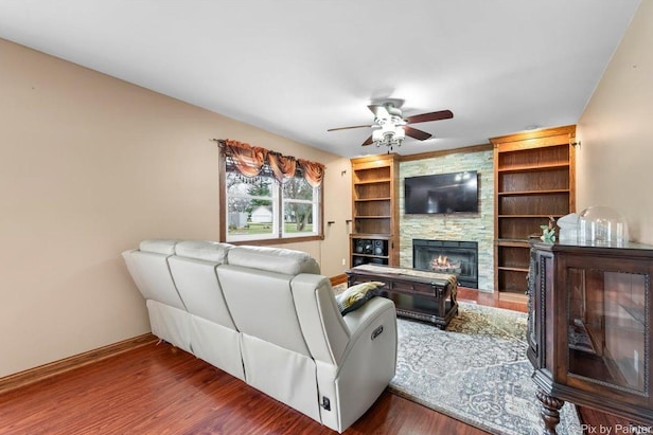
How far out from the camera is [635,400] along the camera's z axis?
43.7 inches

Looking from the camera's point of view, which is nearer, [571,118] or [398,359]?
[398,359]

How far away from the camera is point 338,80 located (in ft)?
8.61

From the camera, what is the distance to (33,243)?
7.19 ft

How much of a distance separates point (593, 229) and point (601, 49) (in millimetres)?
1597

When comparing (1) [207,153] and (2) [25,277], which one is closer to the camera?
(2) [25,277]

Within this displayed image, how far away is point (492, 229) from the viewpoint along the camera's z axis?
4.70 metres

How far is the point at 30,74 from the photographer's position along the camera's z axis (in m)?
2.20

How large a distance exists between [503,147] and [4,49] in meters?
5.79

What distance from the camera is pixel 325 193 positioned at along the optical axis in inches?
209

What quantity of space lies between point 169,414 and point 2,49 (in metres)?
2.94

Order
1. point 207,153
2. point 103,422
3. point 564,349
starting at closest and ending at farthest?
point 564,349, point 103,422, point 207,153

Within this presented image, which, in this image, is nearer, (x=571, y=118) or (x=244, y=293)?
(x=244, y=293)

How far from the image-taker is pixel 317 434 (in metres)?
1.59

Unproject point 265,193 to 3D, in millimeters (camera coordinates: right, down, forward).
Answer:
(-948, -377, 4238)

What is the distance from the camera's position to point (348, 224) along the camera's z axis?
19.4ft

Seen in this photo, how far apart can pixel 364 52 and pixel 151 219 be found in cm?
263

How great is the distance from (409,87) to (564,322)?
2.35 metres

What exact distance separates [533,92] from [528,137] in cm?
165

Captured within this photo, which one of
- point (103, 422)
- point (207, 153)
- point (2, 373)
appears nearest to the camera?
point (103, 422)

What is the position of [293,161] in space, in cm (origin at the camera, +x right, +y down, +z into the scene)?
(-55, -92, 447)

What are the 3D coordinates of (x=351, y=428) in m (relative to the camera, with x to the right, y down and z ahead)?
(0.15, 1.29, 1.64)

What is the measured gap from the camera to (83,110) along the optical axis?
2451 mm
